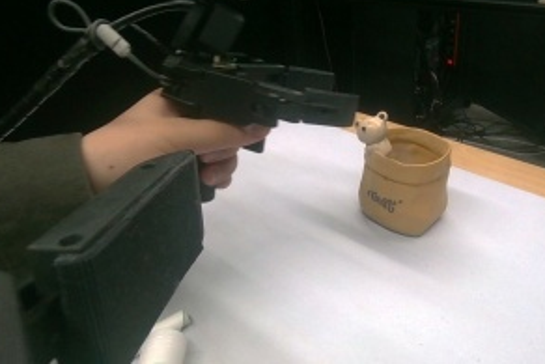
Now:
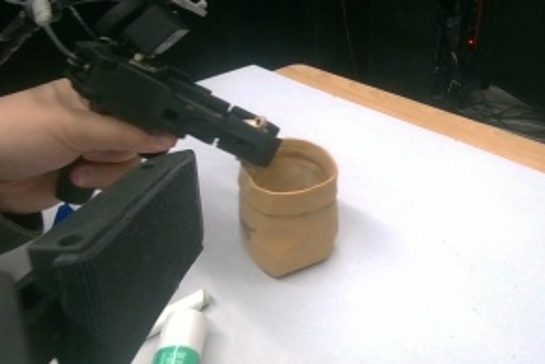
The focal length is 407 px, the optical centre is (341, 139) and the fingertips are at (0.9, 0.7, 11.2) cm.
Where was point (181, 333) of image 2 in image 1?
[159, 351]
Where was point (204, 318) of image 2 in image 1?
[184, 337]
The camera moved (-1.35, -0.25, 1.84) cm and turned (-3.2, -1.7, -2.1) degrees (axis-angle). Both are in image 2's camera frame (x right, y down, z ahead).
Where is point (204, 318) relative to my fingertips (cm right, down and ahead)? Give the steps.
Match in image 1: (184, 337)
Lens distortion: small, but the shift is too small to rely on once the turn is undone
Estimated depth ≈ 25.6 cm
Right of the camera = (x - centre x) × depth / focal length = (204 - 341) × 25.6 / 407 = -8.6 cm
Down from the camera = (y - centre y) × depth / focal length = (318 - 139) × 25.6 / 407 = 11.3 cm
Offset = (right, down, depth) - fingertips = (-8.6, 11.3, 25.6) - (0.9, 0.7, 11.2) = (-9.5, 10.6, 14.4) cm
Would the fingertips close on that exact spot? no
